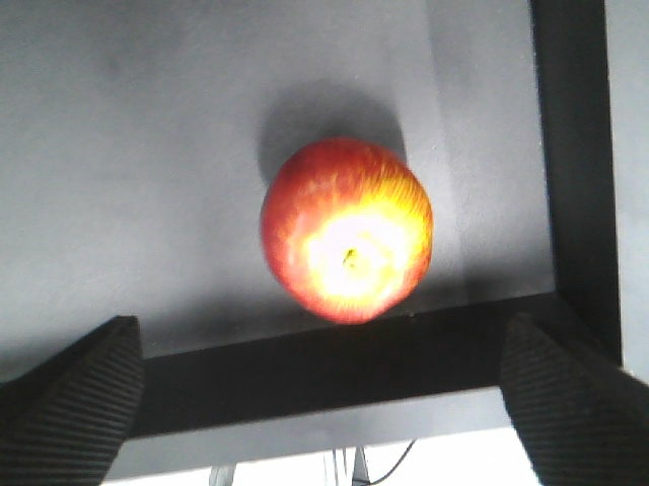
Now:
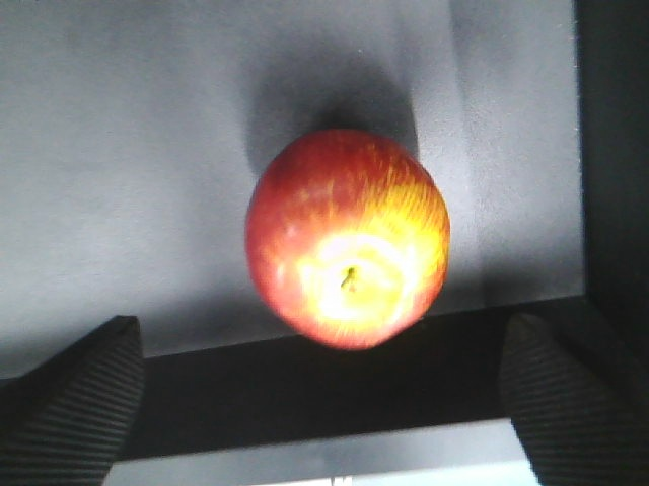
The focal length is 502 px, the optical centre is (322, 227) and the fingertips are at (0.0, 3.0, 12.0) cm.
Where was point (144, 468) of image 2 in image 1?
[158, 443]
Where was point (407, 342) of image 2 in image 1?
[398, 331]
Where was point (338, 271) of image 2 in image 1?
[339, 252]
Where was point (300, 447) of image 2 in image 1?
[305, 418]
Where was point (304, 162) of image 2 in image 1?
[312, 160]
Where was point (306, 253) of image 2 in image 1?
[314, 232]
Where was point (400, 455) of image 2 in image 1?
[394, 424]
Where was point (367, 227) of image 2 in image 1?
[364, 211]
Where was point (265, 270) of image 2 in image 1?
[279, 250]
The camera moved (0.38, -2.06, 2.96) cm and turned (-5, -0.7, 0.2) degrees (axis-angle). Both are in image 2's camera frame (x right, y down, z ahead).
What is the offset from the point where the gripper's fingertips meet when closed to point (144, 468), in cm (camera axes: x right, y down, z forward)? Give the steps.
In image 1: (158, 443)
Lens distortion: small
Corrected for the turn = (158, 443) rotated by (5, 0.7, -0.2) degrees = (171, 393)
Shift in y = 393 − 468 = -75 px
Pixels from centre = 393 − 227 = 166 px
Depth = (focal length × move down − pixels from centre × move ahead) ÷ shift = (502 × (-2.06) − 166 × 2.96) ÷ (-75) = (-1034.12 − 491.36) ÷ (-75) = -1525.48 ÷ (-75) = 20.3 cm
Right of the camera ≈ -7.1 cm
Down from the camera ≈ 9.6 cm
Offset = (right, down, depth) − fingertips = (-7.1, 9.6, 20.3) − (0.0, 3.0, 12.0) = (-7.1, 6.6, 8.3) cm
Is that point where the fingertips would close? no
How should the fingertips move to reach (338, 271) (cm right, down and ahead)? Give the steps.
In image 1: (339, 252)
Lens distortion: small
Corrected for the turn = (339, 252) rotated by (5, 0.7, -0.2) degrees = (345, 208)
Shift in y = 208 − 271 = -63 px
Pixels from centre = 208 − 227 = -19 px
Depth = (focal length × move down − pixels from centre × move ahead) ÷ shift = (502 × (-2.06) − (-19) × 2.96) ÷ (-63) = (-1034.12 − (-56.24)) ÷ (-63) = -977.88 ÷ (-63) = 15.5 cm
Right of the camera = (x − centre x) × depth ÷ focal length = (338 − 322) × 15.5 ÷ 502 = 0.5 cm
Down from the camera = (y − centre y) × depth ÷ focal length = (271 − 227) × 15.5 ÷ 502 = 1.4 cm
Offset = (right, down, depth) − fingertips = (0.5, 1.4, 15.5) − (0.0, 3.0, 12.0) = (0.5, -1.6, 3.5) cm
Is that point where the fingertips would close? no
